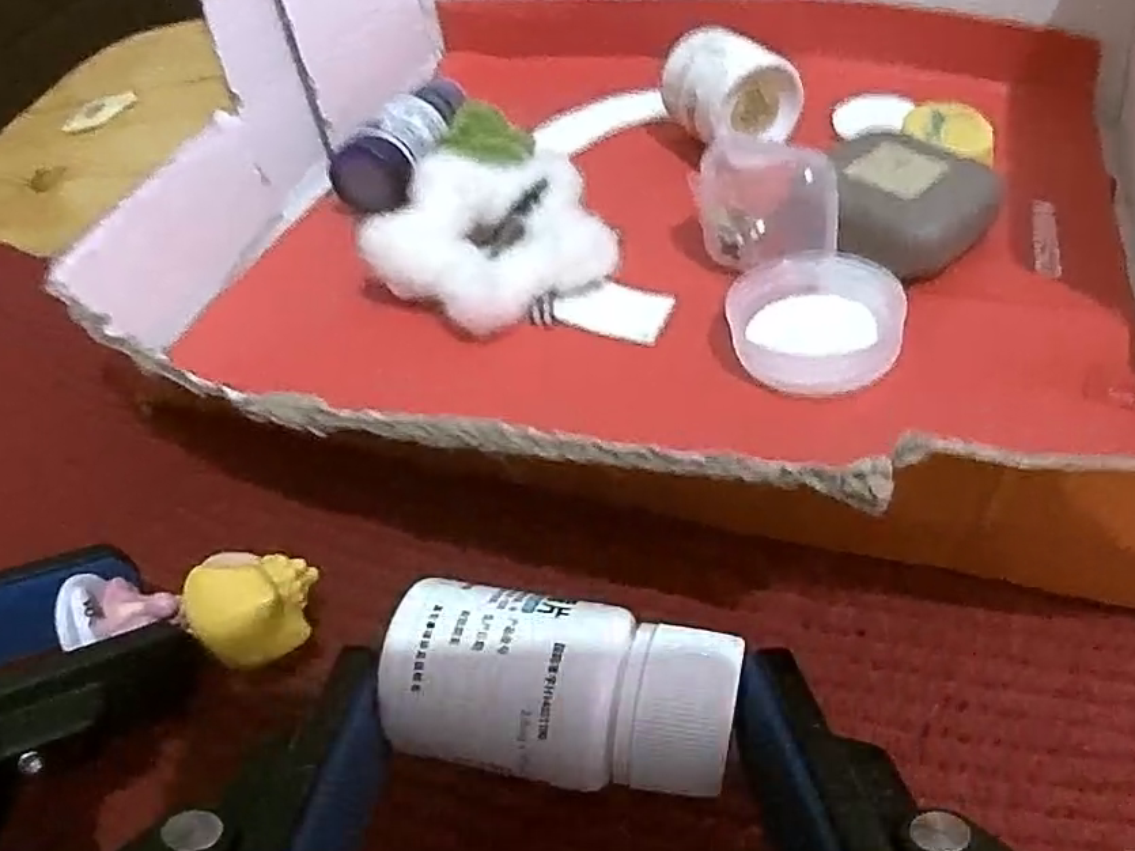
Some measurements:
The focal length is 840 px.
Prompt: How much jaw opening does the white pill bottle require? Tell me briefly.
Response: The real width of the white pill bottle is roughly 2.5 centimetres.

